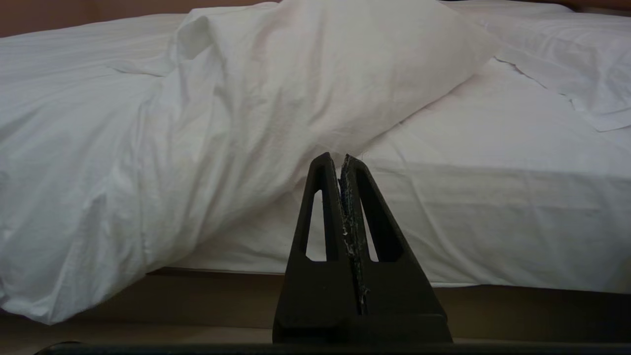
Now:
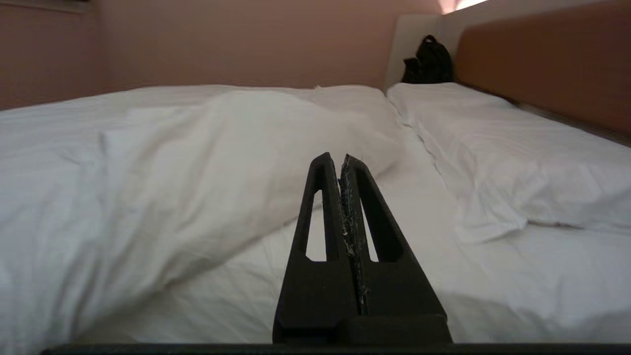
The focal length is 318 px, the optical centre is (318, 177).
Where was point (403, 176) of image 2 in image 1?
[492, 80]
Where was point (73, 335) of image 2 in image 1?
[198, 241]
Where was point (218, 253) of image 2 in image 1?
[349, 148]
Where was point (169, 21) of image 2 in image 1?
out of view
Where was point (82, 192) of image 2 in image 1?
[190, 88]
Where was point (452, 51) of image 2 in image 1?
out of view
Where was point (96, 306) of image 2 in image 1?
[227, 208]
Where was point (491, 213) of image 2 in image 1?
[630, 98]
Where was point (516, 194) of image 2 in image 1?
out of view
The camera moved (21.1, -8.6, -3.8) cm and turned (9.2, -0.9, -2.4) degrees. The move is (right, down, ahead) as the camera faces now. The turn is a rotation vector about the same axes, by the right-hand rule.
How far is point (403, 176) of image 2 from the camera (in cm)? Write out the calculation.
In image 1: (492, 80)
Lens distortion: small
Corrected for the turn = (492, 80) rotated by (-9.2, 0.9, 2.4) degrees = (495, 140)
Parallax in x = 495 − 403 = 92 px
Pixels from centre = 495 − 318 = 177 px
Depth = (focal length × move right − pixels from centre × move ahead) / parallax = (318 × 21.1 − 177 × (-3.8)) / 92 = (6709.8 − (-672.6)) / 92 = 7382.4 / 92 = 80.2 cm
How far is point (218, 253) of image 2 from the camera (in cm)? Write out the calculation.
In image 1: (349, 148)
Lens distortion: small
Corrected for the turn = (349, 148) rotated by (-9.2, 0.9, 2.4) degrees = (354, 201)
Parallax in x = 354 − 218 = 136 px
Pixels from centre = 354 − 318 = 36 px
Depth = (focal length × move right − pixels from centre × move ahead) / parallax = (318 × 21.1 − 36 × (-3.8)) / 136 = (6709.8 − (-136.8)) / 136 = 6846.6 / 136 = 50.3 cm
